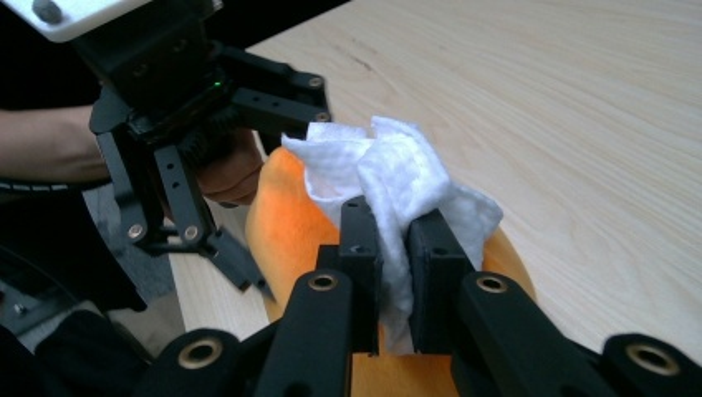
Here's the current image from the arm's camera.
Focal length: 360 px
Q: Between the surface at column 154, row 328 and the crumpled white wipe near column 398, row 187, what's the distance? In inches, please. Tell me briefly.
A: I get 13.0 in.
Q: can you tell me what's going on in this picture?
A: a black gripper is pinching a crumpled white cloth or wipe over a rounded orange object on a pale wooden table, with a second gripper and someone's hand at the left.
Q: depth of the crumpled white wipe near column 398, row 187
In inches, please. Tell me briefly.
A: Around 3.7 in.
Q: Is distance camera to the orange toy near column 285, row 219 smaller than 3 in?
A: No.
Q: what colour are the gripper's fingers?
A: black
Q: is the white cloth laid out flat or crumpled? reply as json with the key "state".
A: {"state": "crumpled"}
